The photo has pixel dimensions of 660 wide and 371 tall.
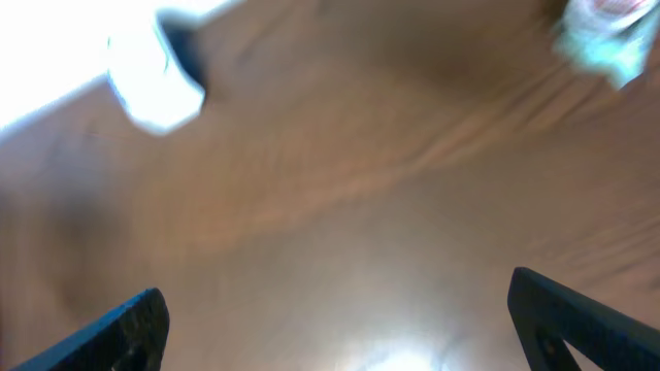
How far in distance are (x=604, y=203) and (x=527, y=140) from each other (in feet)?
0.31

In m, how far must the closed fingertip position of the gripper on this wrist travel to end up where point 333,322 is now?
0.33

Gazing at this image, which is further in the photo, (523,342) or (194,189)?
(194,189)

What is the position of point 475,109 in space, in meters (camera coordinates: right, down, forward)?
(0.170, -0.085, 0.380)

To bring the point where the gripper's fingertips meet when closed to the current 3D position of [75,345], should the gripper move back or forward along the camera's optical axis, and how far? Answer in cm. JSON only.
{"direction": "back", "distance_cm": 3.0}

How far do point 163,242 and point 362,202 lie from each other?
298 millimetres

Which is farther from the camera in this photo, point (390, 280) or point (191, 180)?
point (191, 180)

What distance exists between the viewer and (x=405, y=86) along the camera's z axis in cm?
40.8

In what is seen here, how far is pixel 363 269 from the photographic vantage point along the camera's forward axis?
1.291ft

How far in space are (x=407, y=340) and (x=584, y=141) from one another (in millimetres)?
281

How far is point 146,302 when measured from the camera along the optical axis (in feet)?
0.28

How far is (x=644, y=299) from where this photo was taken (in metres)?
0.31

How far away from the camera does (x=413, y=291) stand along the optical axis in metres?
0.37

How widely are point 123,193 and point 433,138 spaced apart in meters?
0.47

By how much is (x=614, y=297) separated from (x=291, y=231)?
343 millimetres

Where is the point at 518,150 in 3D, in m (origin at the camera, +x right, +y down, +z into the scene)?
(0.207, -0.036, 0.360)

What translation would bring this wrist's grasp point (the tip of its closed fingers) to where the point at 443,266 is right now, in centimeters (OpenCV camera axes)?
(12.9, 5.6, 27.3)

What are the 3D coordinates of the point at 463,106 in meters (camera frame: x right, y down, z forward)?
(0.157, -0.089, 0.384)

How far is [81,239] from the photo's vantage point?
1.745 ft

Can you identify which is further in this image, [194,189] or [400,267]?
[194,189]

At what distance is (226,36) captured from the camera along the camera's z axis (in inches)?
19.66

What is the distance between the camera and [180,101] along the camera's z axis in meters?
0.46

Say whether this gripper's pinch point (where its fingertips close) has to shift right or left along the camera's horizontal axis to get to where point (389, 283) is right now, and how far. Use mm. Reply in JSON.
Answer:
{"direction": "right", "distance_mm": 71}

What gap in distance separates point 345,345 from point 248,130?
305 millimetres

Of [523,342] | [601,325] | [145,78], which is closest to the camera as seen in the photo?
[601,325]

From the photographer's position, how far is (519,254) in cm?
34.7

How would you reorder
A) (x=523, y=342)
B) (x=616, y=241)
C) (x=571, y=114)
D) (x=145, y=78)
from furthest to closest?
(x=145, y=78) → (x=571, y=114) → (x=616, y=241) → (x=523, y=342)
